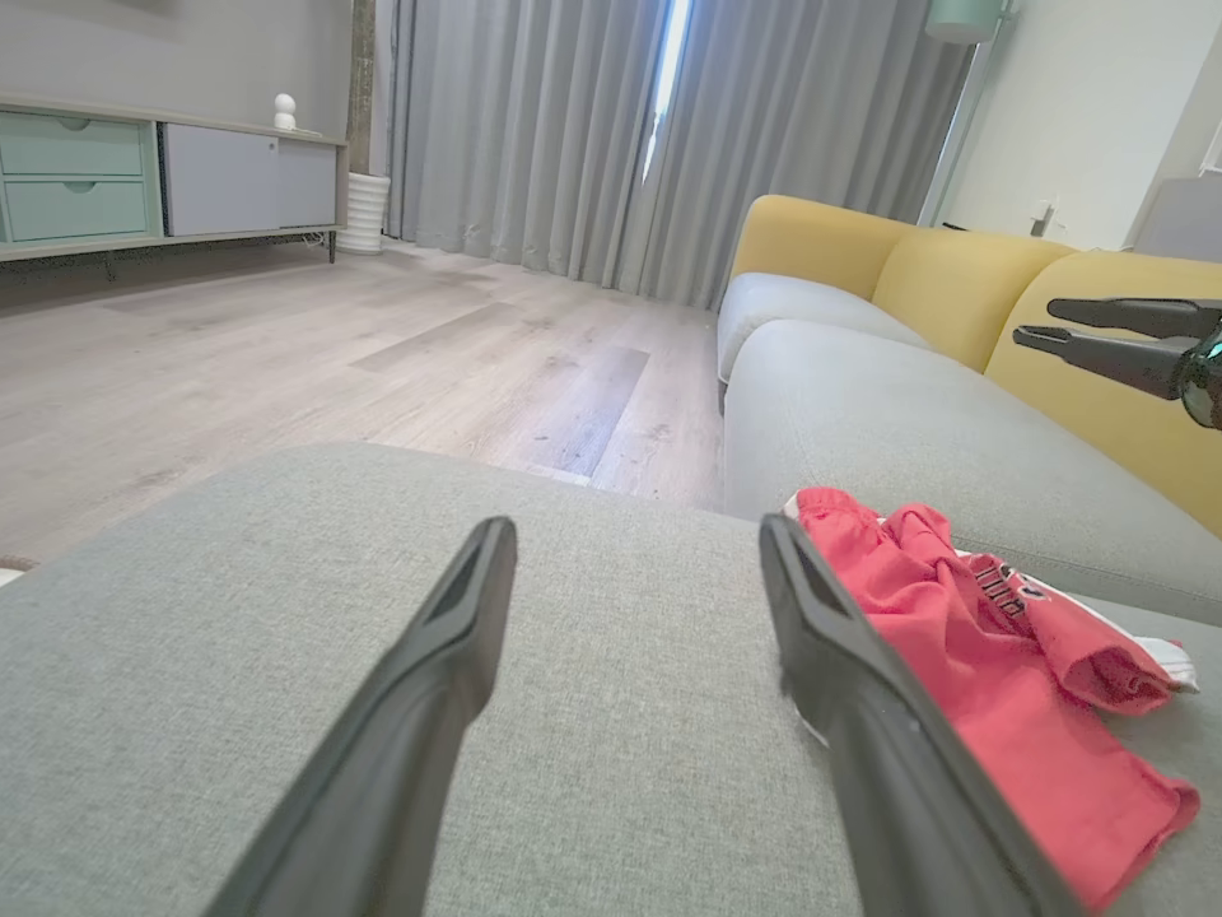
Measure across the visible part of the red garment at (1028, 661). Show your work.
Real span ≈ 20.0 cm
Edge pixels: (911, 506), (1164, 841)
Apparent span = sqrt((1164 - 911)^2 + (841 - 506)^2) = 420 px
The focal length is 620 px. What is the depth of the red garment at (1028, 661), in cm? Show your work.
Depth = focal length * real span / apparent span = 620 * 20.0 / 420 = 29.5 cm
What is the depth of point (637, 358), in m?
2.261
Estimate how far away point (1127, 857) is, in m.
0.205
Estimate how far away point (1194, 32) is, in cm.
145.3
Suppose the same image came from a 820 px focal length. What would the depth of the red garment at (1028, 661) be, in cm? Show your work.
Depth = focal length * real span / apparent span = 820 * 20.0 / 420 = 39.0 cm
